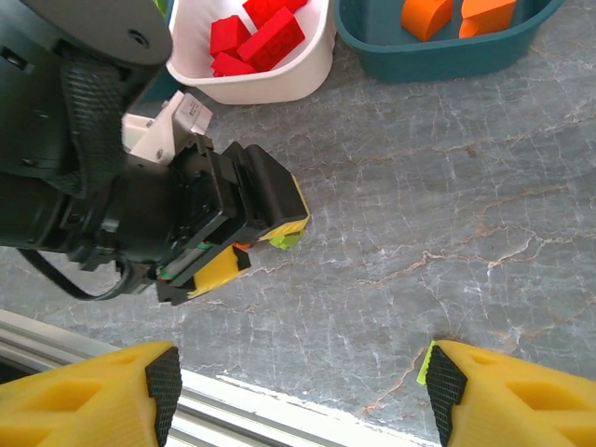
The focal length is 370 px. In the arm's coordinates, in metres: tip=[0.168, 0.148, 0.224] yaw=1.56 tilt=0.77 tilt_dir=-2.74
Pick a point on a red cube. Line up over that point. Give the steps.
Red cube: pixel (280, 34)
Going straight down, the gripper lands at: (401, 324)
Gap right in the image ≈ -0.093 m
Gap up in the image ≈ 0.272 m
Image right, in the arm's axes = (cos(yaw), sin(yaw)) = (cos(1.56), sin(1.56)) = (0.011, 1.000)
Image up, in the arm's axes = (-sin(yaw), cos(yaw)) = (-1.000, 0.011)
Move = gap right * image right + gap up * image up = -0.093 * (0.011, 1.000) + 0.272 * (-1.000, 0.011) = (-0.273, -0.090) m
Goal = tip + move = (0.168, 0.148) + (-0.273, -0.090) = (-0.105, 0.058) m
Distance to move = sqrt((-0.273)^2 + (-0.090)^2) = 0.287 m
Lined up to begin with (within 0.02 m)? 0.287 >= 0.02, so no
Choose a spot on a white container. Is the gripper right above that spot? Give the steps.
White container: pixel (301, 74)
Going straight down, the gripper lands at: (401, 324)
Gap right in the image ≈ -0.064 m
Gap up in the image ≈ 0.207 m
Image right, in the arm's axes = (cos(yaw), sin(yaw)) = (cos(1.56), sin(1.56)) = (0.011, 1.000)
Image up, in the arm's axes = (-sin(yaw), cos(yaw)) = (-1.000, 0.011)
Move = gap right * image right + gap up * image up = -0.064 * (0.011, 1.000) + 0.207 * (-1.000, 0.011) = (-0.208, -0.062) m
Goal = tip + move = (0.168, 0.148) + (-0.208, -0.062) = (-0.040, 0.086) m
Distance to move = sqrt((-0.208)^2 + (-0.062)^2) = 0.217 m
Lined up (within 0.02 m)? 0.217 >= 0.02, so no
